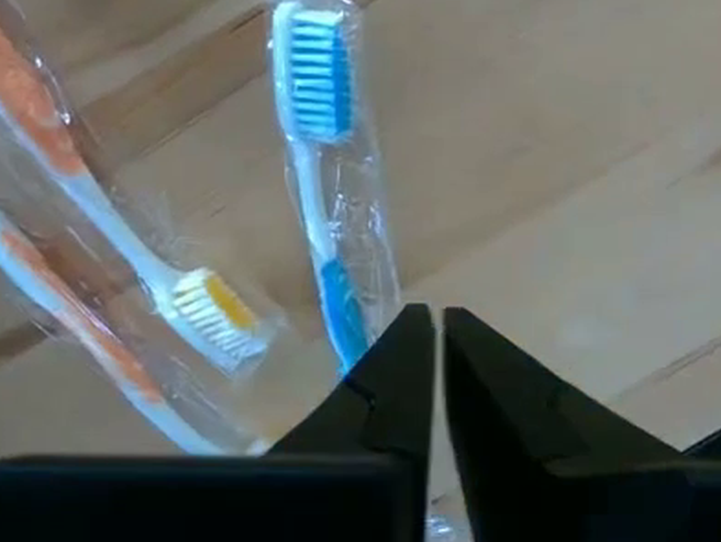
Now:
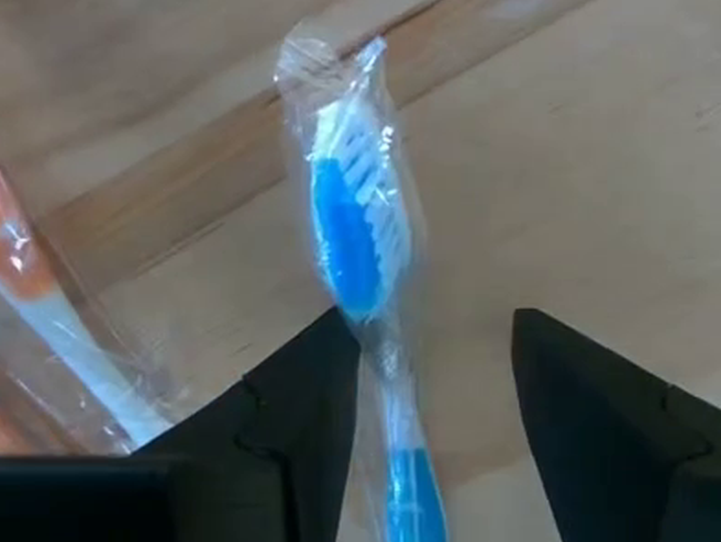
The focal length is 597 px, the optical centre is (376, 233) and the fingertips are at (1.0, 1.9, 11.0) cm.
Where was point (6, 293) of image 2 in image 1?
[51, 171]
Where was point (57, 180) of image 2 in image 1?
[83, 88]
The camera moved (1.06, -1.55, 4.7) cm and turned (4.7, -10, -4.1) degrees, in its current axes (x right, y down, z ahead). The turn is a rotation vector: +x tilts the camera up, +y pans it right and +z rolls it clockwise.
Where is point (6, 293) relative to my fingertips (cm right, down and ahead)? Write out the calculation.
Match in image 1: (51, 171)
Lens distortion: small
Without the rotation = (51, 171) rotated by (-4.7, 10, 4.1) degrees = (180, 205)
Disparity in x = 180 - 6 = 174 px
Pixels from centre = 180 - 376 = -196 px
Depth = (focal length * move right - pixels from centre * move ahead) / disparity = (597 * 1.06 - (-196) * 4.7) / 174 = (632.82 - (-921.2)) / 174 = 1554.02 / 174 = 8.9 cm
Right of the camera = (x - centre x) * depth / focal length = (6 - 376) * 8.9 / 597 = -5.5 cm
Down from the camera = (y - centre y) * depth / focal length = (293 - 233) * 8.9 / 597 = 0.9 cm
Offset = (right, down, depth) - fingertips = (-5.5, 0.9, 8.9) - (1.0, 1.9, 11.0) = (-6.5, -1.0, -2.1) cm
Between the fingers? no
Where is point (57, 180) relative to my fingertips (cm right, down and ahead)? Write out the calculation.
Match in image 1: (83, 88)
Lens distortion: small
Without the rotation = (83, 88) rotated by (-4.7, 10, 4.1) degrees = (215, 131)
Disparity in x = 215 - 57 = 158 px
Pixels from centre = 215 - 376 = -161 px
Depth = (focal length * move right - pixels from centre * move ahead) / disparity = (597 * 1.06 - (-161) * 4.7) / 158 = (632.82 - (-756.7)) / 158 = 1389.52 / 158 = 8.8 cm
Right of the camera = (x - centre x) * depth / focal length = (57 - 376) * 8.8 / 597 = -4.7 cm
Down from the camera = (y - centre y) * depth / focal length = (180 - 233) * 8.8 / 597 = -0.8 cm
Offset = (right, down, depth) - fingertips = (-4.7, -0.8, 8.8) - (1.0, 1.9, 11.0) = (-5.7, -2.7, -2.2) cm
Between the fingers? no
